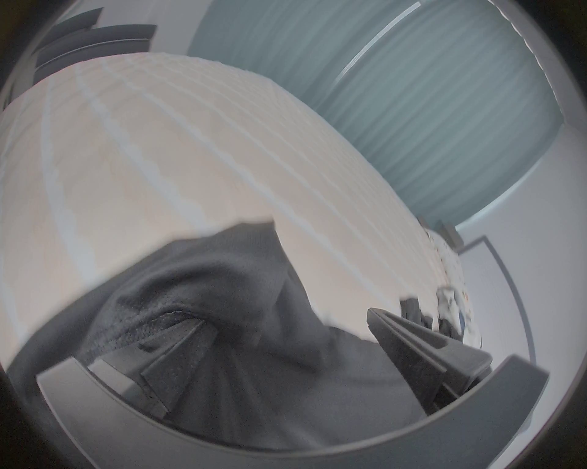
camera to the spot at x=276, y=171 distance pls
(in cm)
about 20cm
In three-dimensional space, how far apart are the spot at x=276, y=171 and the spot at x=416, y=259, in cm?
about 50cm
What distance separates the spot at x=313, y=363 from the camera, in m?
about 0.09m
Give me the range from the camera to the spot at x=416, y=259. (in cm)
about 42cm
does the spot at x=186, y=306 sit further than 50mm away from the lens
yes
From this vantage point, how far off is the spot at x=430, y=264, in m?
about 0.55m
